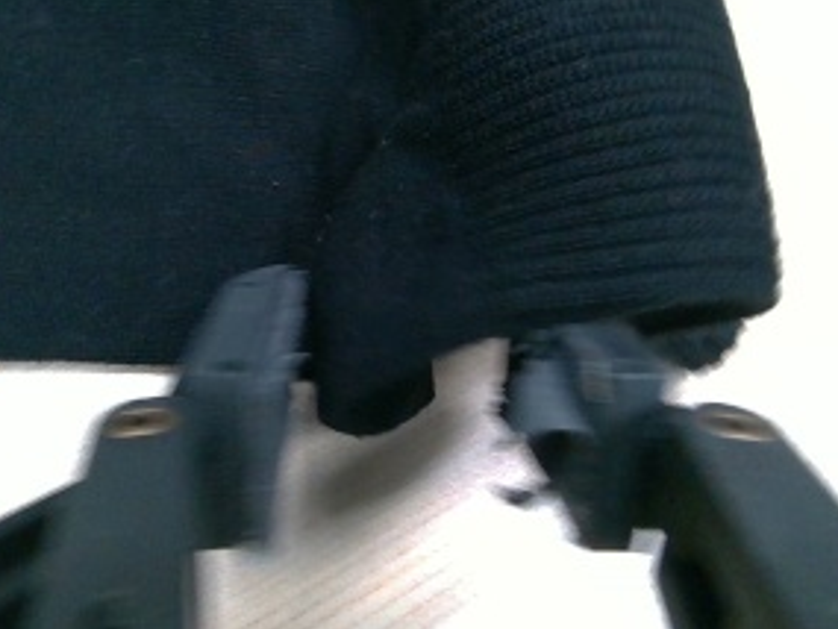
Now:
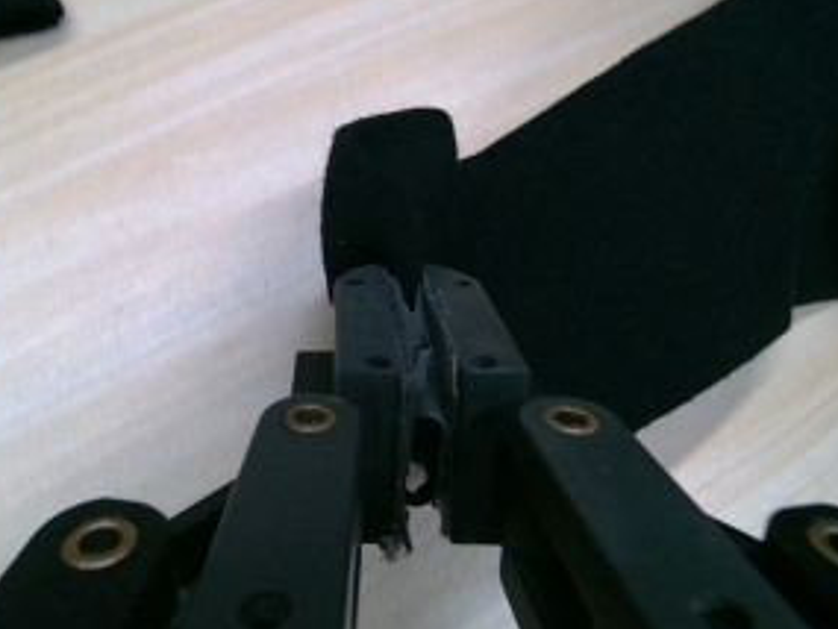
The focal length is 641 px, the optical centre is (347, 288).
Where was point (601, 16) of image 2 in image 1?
out of view
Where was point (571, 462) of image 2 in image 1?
on the gripper
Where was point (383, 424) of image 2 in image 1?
on the gripper
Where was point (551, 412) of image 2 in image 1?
on the gripper
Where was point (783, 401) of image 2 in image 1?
out of view
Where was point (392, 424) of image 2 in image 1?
on the gripper
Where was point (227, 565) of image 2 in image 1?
on the gripper
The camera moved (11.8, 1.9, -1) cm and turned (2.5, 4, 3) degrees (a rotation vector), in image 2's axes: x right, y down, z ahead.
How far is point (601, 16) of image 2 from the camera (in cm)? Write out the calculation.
Match in image 1: out of view, so can't triangulate
Estimated depth ≈ 20.3 cm
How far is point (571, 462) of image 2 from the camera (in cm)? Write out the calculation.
Match in image 1: it moves with the camera, so can't triangulate
Estimated depth ≈ 6.4 cm
